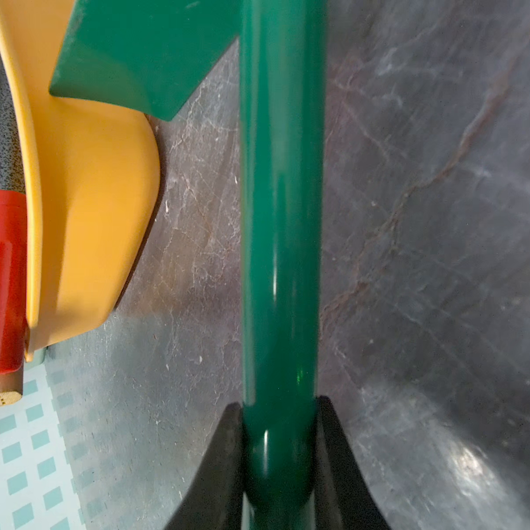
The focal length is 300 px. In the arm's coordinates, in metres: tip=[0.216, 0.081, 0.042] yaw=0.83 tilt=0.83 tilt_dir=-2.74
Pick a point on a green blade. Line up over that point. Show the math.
Green blade: pixel (138, 54)
Where the gripper would land: (336, 382)
Error right in the image ≈ -0.079 m
Error up in the image ≈ 0.125 m
Image right, in the arm's axes = (cos(yaw), sin(yaw)) = (cos(0.83), sin(0.83)) = (0.675, 0.738)
Image up, in the arm's axes = (-sin(yaw), cos(yaw)) = (-0.738, 0.675)
Move = error right * image right + error up * image up = -0.079 * (0.675, 0.738) + 0.125 * (-0.738, 0.675) = (-0.146, 0.026) m
New position = tip + move = (0.216, 0.081) + (-0.146, 0.026) = (0.070, 0.107) m
Distance to move = sqrt((-0.146)^2 + 0.026^2) = 0.148 m
Already lined up (within 0.02 m)? 0.148 >= 0.02, so no
